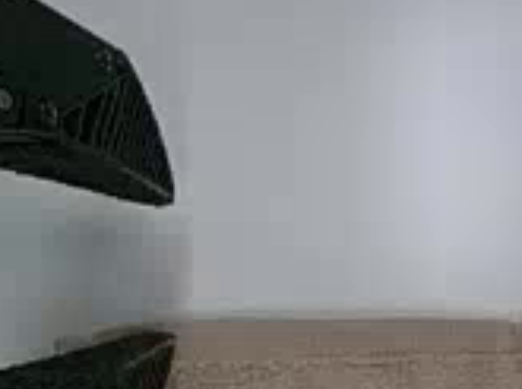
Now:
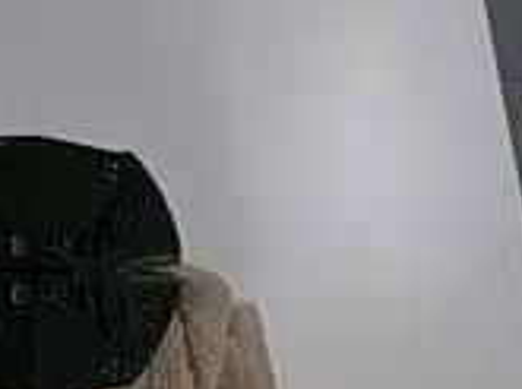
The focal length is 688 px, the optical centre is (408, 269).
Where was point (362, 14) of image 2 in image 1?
out of view
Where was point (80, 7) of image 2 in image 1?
[516, 112]
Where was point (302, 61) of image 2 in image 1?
out of view
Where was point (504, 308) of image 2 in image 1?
out of view
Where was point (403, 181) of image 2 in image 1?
out of view
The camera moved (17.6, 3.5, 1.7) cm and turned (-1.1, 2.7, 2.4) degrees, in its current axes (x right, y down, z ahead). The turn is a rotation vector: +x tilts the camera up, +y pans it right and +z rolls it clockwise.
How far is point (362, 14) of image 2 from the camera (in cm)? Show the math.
In image 1: out of view, so can't triangulate
Depth by eye ~ 38.7 cm
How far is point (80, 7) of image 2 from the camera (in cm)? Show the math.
In image 1: (516, 112)
Lens distortion: small
Corrected for the turn = (516, 112) rotated by (1.1, -2.7, -2.4) degrees = (477, 95)
Disparity in x = 477 - 80 = 397 px
Pixels from centre = 477 - 408 = 69 px
Depth = (focal length * move right - pixels from centre * move ahead) / disparity = (688 * 17.6 - 69 * 1.7) / 397 = (12108.8 - 117.3) / 397 = 11991.5 / 397 = 30.2 cm
